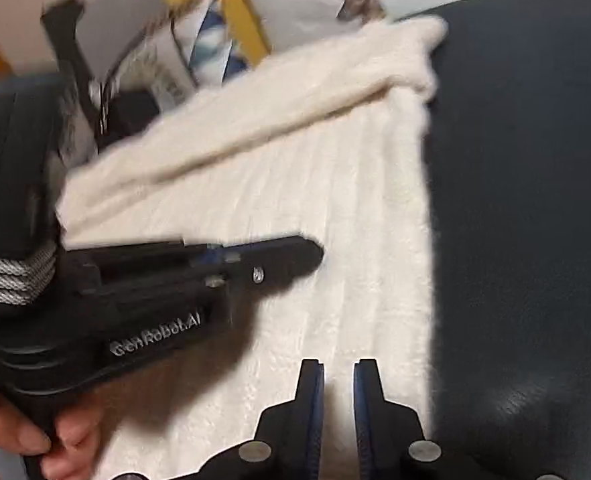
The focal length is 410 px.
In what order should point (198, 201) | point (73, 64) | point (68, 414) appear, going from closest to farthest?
point (68, 414), point (198, 201), point (73, 64)

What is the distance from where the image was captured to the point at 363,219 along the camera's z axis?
19.6 cm

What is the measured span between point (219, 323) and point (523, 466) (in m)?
0.109

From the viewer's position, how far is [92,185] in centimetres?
43.4

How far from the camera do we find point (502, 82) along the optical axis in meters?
0.224

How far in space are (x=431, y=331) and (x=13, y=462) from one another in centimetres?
19.4

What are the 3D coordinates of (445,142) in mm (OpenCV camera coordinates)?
(80, -54, 208)

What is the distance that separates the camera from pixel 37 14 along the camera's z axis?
4.001 feet

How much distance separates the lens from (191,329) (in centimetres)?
13.2

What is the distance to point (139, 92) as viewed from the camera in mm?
933

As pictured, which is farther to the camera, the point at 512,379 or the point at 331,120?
the point at 331,120

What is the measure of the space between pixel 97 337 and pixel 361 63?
0.818ft

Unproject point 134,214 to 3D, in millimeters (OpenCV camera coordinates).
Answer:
(-146, -24, 354)

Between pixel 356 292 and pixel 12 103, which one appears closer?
pixel 12 103

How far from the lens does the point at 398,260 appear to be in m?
0.167

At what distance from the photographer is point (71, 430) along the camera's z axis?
0.145m

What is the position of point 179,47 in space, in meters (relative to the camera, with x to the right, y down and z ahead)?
(-0.290, -0.466, 0.898)

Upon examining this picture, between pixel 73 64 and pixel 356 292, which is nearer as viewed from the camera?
pixel 356 292

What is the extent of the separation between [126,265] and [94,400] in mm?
63

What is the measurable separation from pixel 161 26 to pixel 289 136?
85.6 centimetres

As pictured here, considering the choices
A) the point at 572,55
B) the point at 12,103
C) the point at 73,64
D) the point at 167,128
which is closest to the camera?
the point at 12,103

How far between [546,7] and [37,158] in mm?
387

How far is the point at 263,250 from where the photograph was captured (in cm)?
17.4
